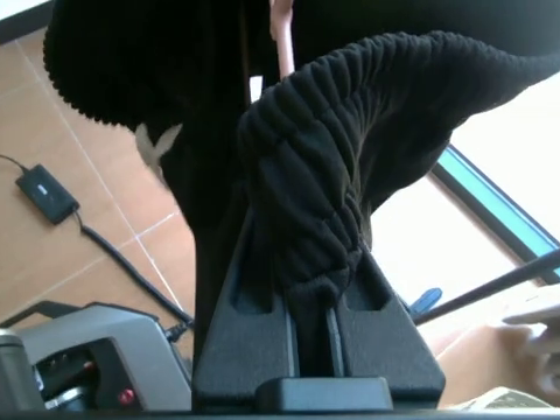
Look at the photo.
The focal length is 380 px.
what depth is the surface at [27, 330] at
Answer in cm. Format: JSON -> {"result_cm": 82.9}
How far away from the viewer does the surface at [104, 242] sit? Answer in cm. Format: JSON -> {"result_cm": 116.6}
The surface at [491, 195] — depth? Answer in cm. Format: JSON -> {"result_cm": 122.5}
From this vantage point, how far off is the surface at [69, 235]? Answer in cm. Format: JSON -> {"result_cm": 117.5}
